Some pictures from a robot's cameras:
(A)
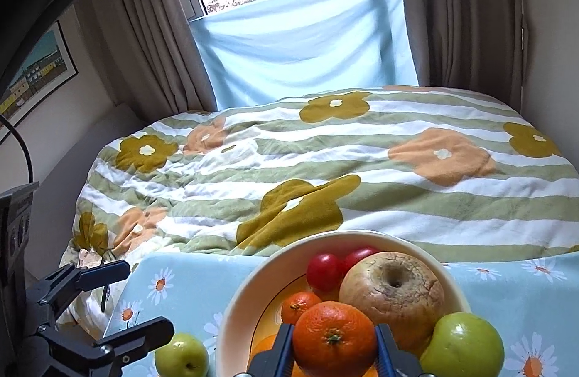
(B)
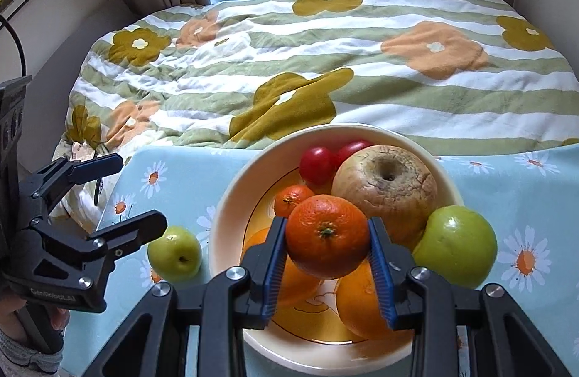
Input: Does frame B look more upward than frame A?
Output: No.
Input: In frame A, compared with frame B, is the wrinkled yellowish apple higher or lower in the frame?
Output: Lower.
